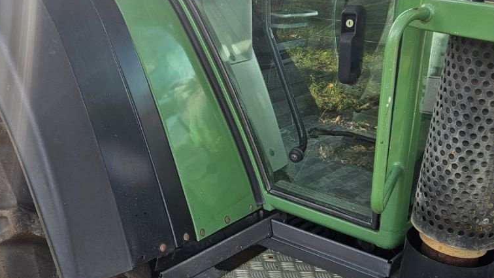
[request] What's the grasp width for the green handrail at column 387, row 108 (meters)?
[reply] around 0.030 m
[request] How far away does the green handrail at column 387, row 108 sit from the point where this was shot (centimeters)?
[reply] around 185.8 cm
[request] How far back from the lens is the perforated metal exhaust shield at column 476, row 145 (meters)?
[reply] around 1.696 m
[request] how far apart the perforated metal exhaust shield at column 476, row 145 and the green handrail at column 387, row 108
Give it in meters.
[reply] around 0.232 m
